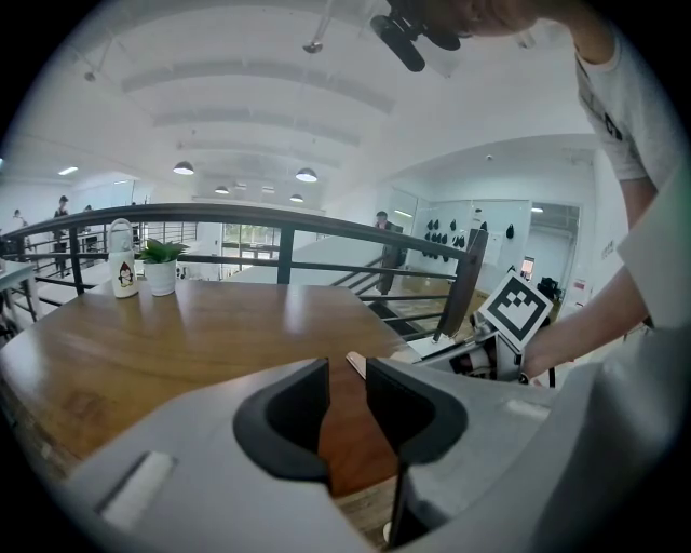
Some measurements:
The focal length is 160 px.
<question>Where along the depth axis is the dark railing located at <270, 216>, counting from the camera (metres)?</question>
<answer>0.62 m.</answer>
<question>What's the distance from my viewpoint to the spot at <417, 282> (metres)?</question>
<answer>3.66 m.</answer>
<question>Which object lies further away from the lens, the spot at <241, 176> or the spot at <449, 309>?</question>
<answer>The spot at <241, 176>.</answer>
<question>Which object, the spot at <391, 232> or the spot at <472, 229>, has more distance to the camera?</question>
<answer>The spot at <472, 229>.</answer>
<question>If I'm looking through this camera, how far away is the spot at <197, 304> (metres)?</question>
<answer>0.33 m.</answer>
